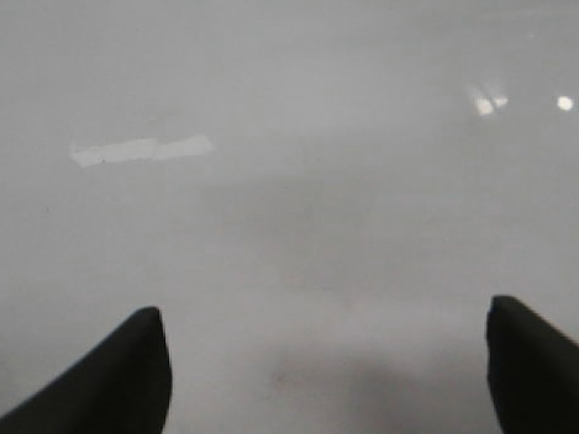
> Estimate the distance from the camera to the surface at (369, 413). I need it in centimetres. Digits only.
22.3
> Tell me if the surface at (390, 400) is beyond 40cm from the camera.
No
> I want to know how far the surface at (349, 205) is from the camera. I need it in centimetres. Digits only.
20.4
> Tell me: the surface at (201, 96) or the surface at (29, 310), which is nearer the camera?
surface at (201, 96)
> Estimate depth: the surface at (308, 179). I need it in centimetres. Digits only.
20.7
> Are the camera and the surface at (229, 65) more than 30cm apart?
No
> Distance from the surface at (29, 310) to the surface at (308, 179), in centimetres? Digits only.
14.6
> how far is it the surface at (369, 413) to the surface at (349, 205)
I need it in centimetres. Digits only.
7.8
